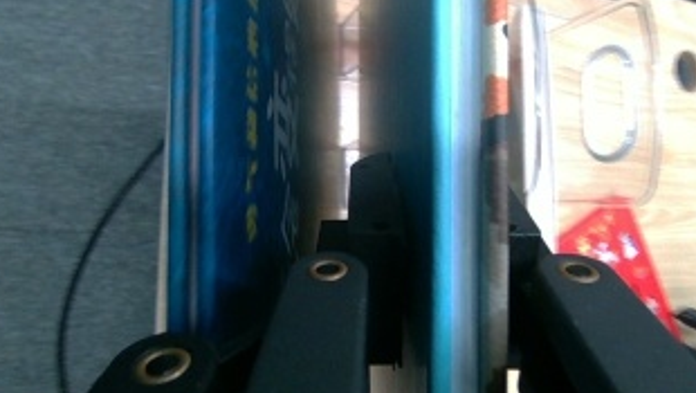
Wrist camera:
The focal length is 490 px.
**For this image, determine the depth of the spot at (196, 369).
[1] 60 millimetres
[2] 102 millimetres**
1

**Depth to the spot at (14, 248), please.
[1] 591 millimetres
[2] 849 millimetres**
2

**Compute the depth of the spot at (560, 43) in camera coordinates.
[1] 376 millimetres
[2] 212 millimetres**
1

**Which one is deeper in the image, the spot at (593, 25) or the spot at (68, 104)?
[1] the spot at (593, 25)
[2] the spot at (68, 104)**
2

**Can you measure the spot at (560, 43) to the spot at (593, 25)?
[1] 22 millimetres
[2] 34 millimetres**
2

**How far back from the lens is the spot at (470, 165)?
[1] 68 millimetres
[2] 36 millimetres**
1

